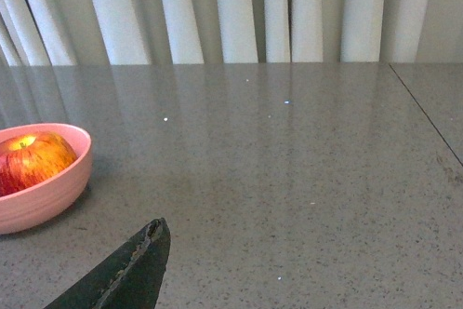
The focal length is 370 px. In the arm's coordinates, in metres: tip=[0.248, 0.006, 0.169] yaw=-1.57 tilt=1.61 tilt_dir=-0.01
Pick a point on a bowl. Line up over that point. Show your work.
Bowl: pixel (31, 200)
Spot straight below the gripper: below the image
Gap right in the image: about -0.205 m
Gap up in the image: about 0.156 m
Image right, in the arm's axes = (cos(yaw), sin(yaw)) = (cos(-1.57), sin(-1.57)) = (0.001, -1.000)
Image up, in the arm's axes = (-sin(yaw), cos(yaw)) = (1.000, 0.001)
Move = gap right * image right + gap up * image up = -0.205 * (0.001, -1.000) + 0.156 * (1.000, 0.001) = (0.156, 0.205) m
Target = tip + move = (0.248, 0.006) + (0.156, 0.205) = (0.404, 0.211) m
Distance to move = sqrt(0.156^2 + 0.205^2) = 0.258 m
Lined up to begin with (within 0.02 m)? 0.258 >= 0.02, so no
